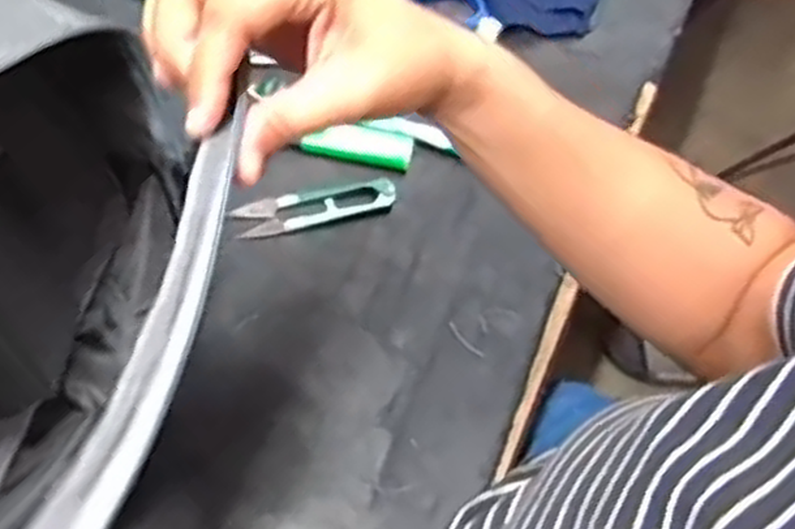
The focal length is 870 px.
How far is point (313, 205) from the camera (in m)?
0.53
